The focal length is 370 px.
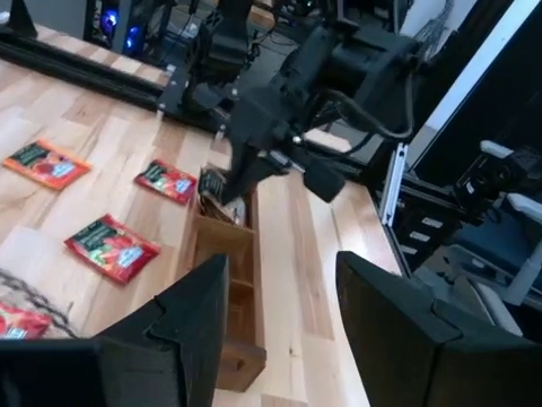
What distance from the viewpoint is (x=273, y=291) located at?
42.7cm

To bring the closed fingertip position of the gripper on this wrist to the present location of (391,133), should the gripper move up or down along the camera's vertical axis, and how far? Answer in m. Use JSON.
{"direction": "up", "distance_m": 0.076}

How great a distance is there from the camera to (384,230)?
63.7 cm

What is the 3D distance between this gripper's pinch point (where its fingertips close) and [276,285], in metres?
0.334

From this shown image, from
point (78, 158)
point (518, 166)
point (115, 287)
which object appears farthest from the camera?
point (518, 166)

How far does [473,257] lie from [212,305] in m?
1.554

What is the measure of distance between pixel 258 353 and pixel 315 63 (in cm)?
25.8

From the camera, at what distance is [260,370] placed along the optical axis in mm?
295

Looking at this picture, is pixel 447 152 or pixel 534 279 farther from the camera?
pixel 447 152

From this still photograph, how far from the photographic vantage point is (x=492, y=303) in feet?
5.840

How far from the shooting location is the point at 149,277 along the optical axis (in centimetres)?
36.9

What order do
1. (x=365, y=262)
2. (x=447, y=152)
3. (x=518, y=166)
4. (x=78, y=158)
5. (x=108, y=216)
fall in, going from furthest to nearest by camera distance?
1. (x=447, y=152)
2. (x=518, y=166)
3. (x=78, y=158)
4. (x=108, y=216)
5. (x=365, y=262)

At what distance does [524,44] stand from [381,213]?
2.319 metres

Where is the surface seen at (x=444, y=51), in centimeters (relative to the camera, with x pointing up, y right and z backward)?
(23.0, 26.2, -56.7)

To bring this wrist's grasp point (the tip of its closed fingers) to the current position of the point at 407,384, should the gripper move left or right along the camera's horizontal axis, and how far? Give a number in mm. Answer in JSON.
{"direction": "right", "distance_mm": 21}

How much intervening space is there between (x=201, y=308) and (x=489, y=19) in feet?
2.093

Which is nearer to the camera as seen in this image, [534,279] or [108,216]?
[108,216]

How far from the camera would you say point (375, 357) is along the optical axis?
82mm

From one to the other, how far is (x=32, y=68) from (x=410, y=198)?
71.3 cm

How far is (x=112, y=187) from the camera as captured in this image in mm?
446

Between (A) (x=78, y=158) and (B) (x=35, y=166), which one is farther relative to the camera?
(A) (x=78, y=158)

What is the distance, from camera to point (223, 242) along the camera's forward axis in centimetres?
41.4

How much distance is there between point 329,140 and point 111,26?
205.9cm

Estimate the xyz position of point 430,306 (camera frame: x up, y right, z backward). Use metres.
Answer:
(-0.020, 0.031, -0.072)

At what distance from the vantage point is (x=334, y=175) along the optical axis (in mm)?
360

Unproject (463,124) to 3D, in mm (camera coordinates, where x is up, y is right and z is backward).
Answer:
(556, 1362, -2656)

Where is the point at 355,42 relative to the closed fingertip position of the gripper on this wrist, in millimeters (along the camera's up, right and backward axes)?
(156, 67, -204)
